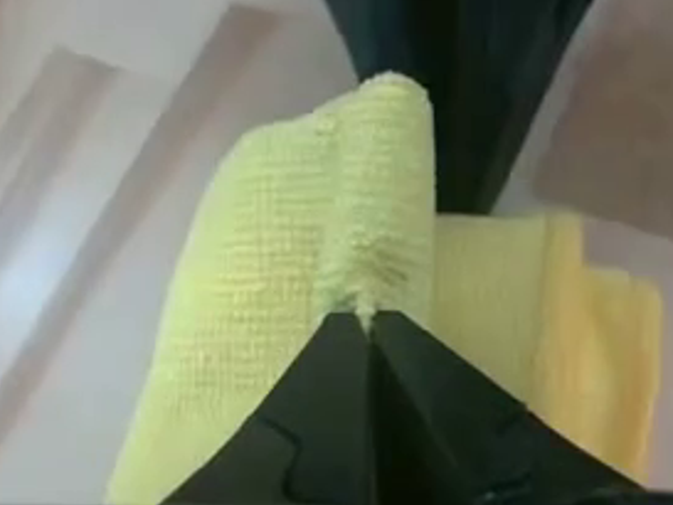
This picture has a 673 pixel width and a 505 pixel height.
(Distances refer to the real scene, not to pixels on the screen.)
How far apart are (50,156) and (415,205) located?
0.11 meters

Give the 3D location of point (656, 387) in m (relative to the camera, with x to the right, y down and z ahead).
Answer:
(0.054, 0.023, 0.140)

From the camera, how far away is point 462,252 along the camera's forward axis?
0.435ft

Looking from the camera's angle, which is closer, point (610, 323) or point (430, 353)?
point (430, 353)

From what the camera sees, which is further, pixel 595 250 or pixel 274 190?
pixel 595 250

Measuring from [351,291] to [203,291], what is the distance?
27 millimetres

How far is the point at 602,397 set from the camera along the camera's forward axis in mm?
135

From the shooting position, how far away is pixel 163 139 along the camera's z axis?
0.613ft

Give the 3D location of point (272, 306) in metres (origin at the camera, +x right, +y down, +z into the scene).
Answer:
(-0.010, 0.008, 0.122)

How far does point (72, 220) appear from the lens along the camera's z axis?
0.601ft

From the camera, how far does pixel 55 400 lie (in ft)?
0.54

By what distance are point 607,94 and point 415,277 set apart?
7.5 centimetres

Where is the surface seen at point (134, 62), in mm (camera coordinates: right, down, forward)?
(-52, -48, 199)

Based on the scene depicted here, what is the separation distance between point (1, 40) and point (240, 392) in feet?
0.48

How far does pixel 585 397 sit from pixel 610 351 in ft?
0.03

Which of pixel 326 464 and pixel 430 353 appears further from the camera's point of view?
pixel 430 353

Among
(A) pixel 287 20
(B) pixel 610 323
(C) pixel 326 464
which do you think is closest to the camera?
(C) pixel 326 464

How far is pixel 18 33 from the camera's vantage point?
0.700ft

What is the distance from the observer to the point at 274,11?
195 millimetres

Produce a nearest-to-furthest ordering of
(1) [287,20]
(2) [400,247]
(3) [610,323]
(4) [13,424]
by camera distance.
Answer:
(2) [400,247] → (3) [610,323] → (4) [13,424] → (1) [287,20]

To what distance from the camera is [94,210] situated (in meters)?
0.18

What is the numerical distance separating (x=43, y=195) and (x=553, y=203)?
0.12 metres

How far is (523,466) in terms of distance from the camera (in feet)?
0.22
